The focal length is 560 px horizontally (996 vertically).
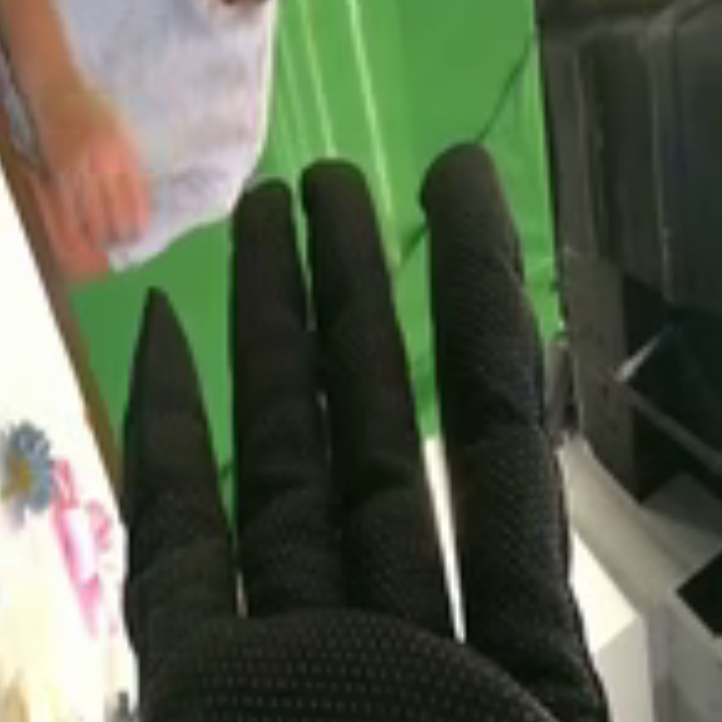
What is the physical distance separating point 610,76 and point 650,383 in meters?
0.839

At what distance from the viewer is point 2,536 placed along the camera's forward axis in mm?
293

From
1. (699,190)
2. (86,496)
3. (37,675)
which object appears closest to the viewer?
(37,675)

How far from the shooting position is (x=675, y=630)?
2.600m

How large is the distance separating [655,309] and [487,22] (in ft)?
4.674

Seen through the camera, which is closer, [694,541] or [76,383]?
[76,383]

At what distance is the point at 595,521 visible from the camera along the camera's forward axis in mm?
2918

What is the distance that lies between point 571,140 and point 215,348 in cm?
166.2

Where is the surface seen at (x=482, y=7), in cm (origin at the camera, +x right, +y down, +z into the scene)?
(29.4, -48.6, 140.8)

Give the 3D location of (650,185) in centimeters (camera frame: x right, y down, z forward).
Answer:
(105.2, -35.8, 210.9)

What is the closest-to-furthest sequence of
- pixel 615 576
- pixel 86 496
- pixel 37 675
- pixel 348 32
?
pixel 37 675 < pixel 86 496 < pixel 348 32 < pixel 615 576

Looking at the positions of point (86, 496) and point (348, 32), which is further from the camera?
point (348, 32)

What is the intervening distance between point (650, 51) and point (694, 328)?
2.270 ft

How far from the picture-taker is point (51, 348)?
1.377 ft

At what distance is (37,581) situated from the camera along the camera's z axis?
1.041 ft

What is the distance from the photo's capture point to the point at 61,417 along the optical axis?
1.325 feet

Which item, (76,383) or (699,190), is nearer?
(76,383)

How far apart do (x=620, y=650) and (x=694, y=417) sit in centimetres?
67.0

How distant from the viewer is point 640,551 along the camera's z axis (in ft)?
8.981

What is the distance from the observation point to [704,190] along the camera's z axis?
1.922 m

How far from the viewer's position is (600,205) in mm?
2364

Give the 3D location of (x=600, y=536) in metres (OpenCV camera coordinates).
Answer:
(1.207, 0.503, 2.866)

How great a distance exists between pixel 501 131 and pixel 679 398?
143.7 centimetres
